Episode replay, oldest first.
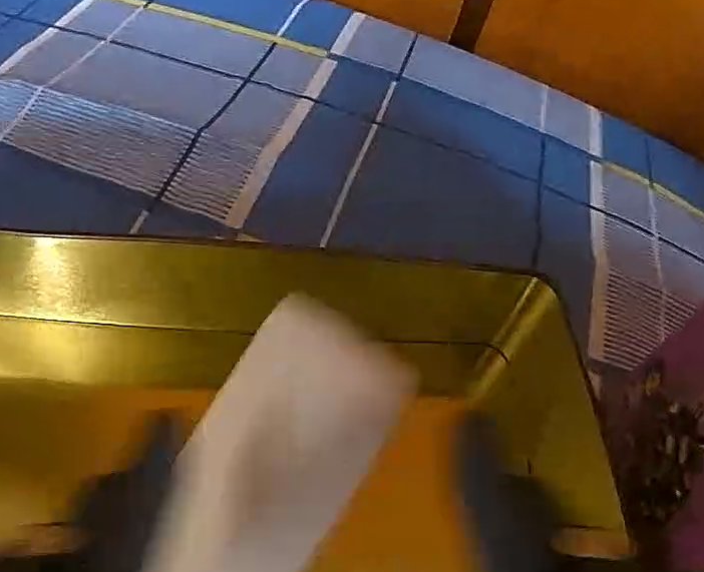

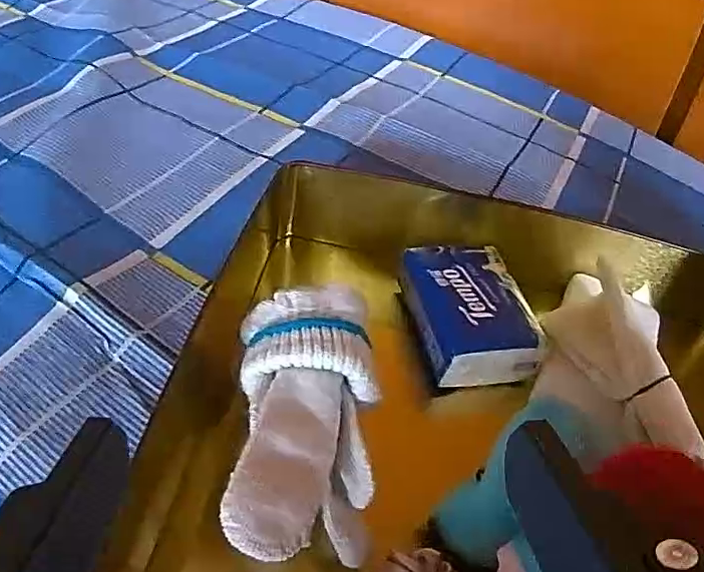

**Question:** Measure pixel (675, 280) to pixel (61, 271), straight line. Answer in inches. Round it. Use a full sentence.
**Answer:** The distance separating pixel (675, 280) and pixel (61, 271) is roughly 13 in.

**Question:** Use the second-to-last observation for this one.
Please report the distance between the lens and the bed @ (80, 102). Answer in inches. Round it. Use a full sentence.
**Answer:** From where the picture was taken, the bed @ (80, 102) is about 12 in away.

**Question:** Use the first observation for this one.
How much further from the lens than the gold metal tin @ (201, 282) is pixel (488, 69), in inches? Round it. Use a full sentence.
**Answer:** Relative to the camera, pixel (488, 69) is deeper than the gold metal tin @ (201, 282) by 7 in.

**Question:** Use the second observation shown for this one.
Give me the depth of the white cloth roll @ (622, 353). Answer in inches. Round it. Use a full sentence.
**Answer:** The white cloth roll @ (622, 353) is at a depth of 10 in.

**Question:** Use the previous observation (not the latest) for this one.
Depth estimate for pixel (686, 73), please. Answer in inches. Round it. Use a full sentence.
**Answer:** The camera depth at pixel (686, 73) is 15 in.

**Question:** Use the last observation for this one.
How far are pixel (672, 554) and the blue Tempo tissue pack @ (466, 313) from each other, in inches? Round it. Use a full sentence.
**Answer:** A straight line from pixel (672, 554) to the blue Tempo tissue pack @ (466, 313) would be 8 in long.

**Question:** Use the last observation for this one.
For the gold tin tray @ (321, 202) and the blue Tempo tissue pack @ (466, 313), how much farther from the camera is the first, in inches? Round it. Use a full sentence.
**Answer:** The depth offset of the gold tin tray @ (321, 202) relative to the blue Tempo tissue pack @ (466, 313) is 2 in.

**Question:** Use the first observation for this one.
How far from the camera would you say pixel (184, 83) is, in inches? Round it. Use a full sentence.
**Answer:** From where the picture was taken, pixel (184, 83) is about 13 in away.

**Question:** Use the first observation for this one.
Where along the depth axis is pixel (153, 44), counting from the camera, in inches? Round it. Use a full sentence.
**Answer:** Looking through the camera, pixel (153, 44) is about 13 in away.

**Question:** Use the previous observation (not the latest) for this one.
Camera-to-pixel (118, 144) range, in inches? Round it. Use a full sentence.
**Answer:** As far as I can tell, pixel (118, 144) is 11 in from the camera.

